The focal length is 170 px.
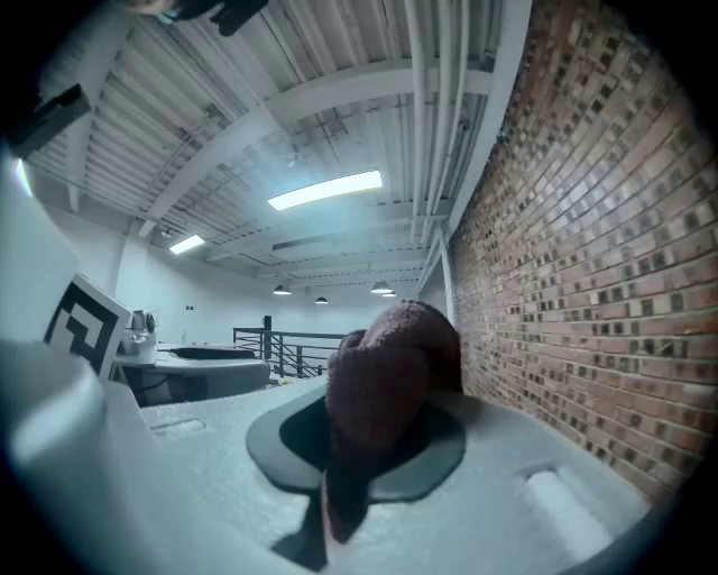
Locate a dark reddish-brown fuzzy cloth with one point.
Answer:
[388,372]

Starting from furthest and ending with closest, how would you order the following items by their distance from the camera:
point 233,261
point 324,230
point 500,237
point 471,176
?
point 233,261 → point 324,230 → point 471,176 → point 500,237

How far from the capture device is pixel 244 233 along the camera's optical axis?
315.0 centimetres

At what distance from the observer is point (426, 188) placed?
2.041 m

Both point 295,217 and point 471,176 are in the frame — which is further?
point 295,217

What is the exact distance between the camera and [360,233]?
3.384 meters

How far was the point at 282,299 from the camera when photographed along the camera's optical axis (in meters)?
5.530

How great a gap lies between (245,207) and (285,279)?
123.49 inches

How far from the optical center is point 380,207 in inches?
98.45

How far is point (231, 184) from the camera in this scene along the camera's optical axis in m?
1.812

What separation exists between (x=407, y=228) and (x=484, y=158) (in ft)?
6.612

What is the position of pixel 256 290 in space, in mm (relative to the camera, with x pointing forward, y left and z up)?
(4944, 3355, -19)

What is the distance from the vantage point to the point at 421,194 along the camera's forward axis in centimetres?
215.0

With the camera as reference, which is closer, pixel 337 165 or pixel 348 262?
pixel 337 165

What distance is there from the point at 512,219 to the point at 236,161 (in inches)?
111.66

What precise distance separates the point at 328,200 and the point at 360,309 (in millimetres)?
3300

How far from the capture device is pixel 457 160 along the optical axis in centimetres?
147.2

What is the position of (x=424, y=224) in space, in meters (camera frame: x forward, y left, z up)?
(2.479, -0.995, 1.030)
